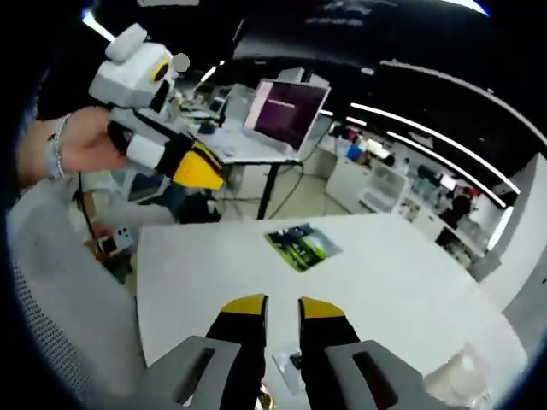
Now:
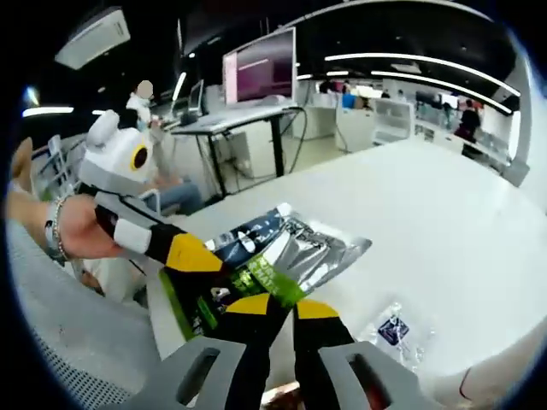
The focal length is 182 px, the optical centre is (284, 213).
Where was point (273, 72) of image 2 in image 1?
[294, 119]
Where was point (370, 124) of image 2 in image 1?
[363, 183]
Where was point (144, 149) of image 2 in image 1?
moved
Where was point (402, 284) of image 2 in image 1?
hidden
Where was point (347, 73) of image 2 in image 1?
[365, 124]
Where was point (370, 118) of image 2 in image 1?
[366, 177]
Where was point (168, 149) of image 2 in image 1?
hidden
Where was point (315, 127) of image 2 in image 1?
[315, 166]
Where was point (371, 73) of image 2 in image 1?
[387, 132]
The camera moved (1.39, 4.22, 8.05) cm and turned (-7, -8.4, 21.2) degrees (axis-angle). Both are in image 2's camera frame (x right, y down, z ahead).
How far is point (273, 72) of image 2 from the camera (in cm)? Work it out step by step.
Match in image 1: (294, 119)
Lens distortion: too large to triangulate
Depth ≈ 39.4 cm
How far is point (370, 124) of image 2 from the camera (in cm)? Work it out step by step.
Match in image 1: (363, 183)
Lens distortion: too large to triangulate
Depth ≈ 209.1 cm
